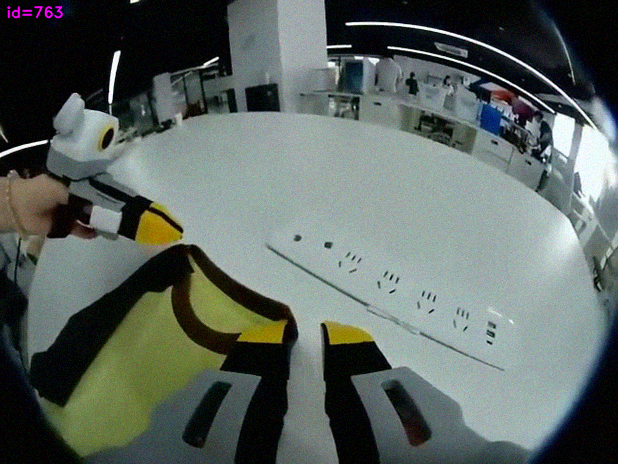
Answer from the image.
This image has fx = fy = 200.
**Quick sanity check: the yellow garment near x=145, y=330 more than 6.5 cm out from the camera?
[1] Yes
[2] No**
1

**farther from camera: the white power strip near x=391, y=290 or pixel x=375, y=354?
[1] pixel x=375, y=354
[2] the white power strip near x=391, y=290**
2

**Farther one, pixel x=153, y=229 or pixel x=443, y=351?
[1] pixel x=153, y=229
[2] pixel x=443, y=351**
1

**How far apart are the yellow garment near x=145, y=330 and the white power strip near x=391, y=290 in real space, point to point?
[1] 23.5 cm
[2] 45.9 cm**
1

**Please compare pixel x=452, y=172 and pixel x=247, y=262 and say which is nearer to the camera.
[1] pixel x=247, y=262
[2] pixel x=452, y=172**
1

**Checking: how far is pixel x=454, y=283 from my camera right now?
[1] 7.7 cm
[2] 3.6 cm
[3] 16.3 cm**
3

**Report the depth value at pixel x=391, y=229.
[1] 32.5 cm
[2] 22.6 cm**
2

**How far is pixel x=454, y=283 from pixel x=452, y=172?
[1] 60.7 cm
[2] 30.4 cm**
2

